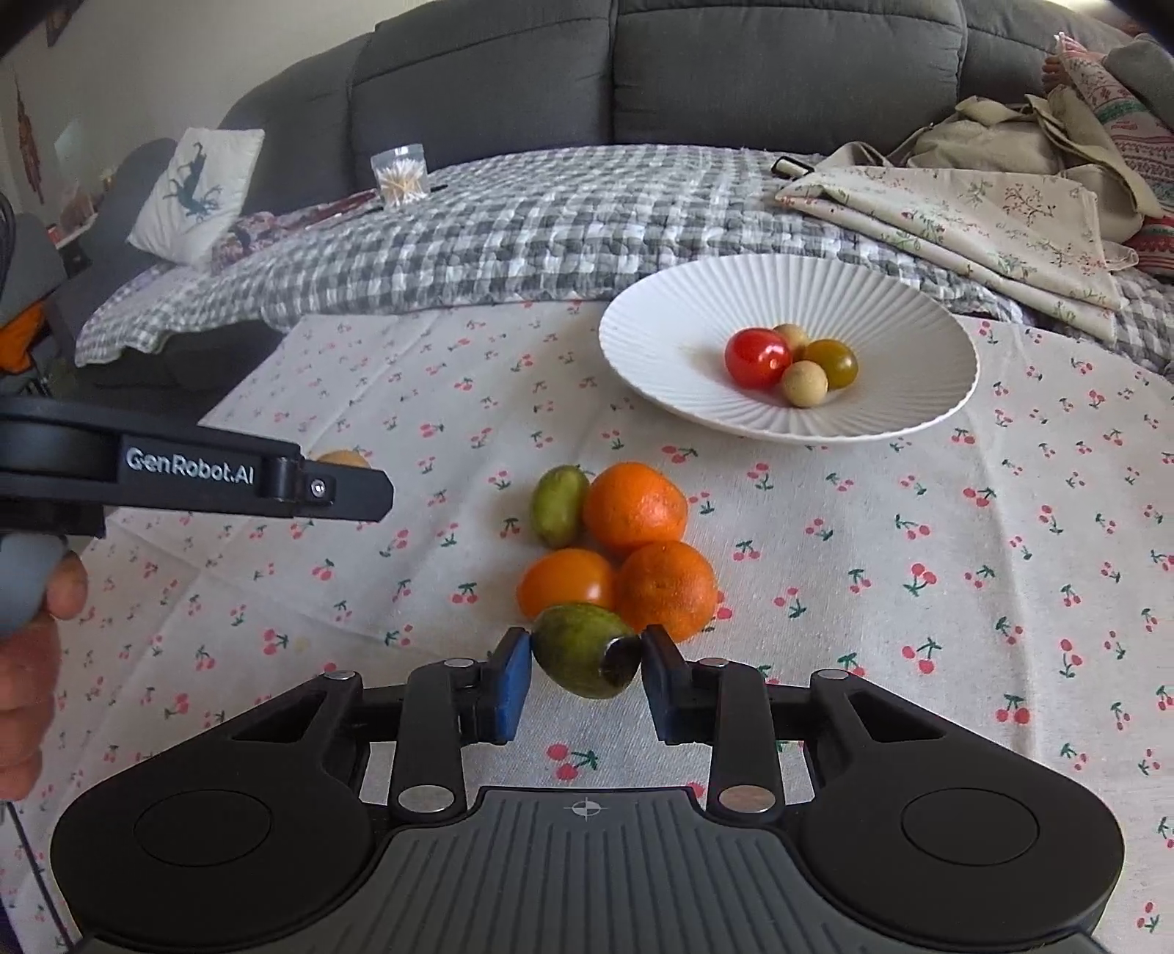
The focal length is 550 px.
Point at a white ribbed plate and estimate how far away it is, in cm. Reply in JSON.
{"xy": [661, 323], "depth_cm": 32.3}
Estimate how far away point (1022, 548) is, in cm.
19.2
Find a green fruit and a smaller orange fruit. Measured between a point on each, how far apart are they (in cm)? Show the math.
Green fruit: pixel (585, 650), depth: about 13.0 cm
Smaller orange fruit: pixel (567, 584), depth: about 20.0 cm
Gap across the image: about 1.0 cm
Depth gap = 20.0 - 13.0 = 7.0 cm
Total distance = sqrt(gap across the image^2 + depth gap^2) = sqrt(1.0^2 + 7.0^2) = 7.1 cm
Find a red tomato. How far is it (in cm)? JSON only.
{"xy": [758, 357], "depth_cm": 27.7}
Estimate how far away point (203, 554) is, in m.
0.276
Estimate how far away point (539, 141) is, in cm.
79.2
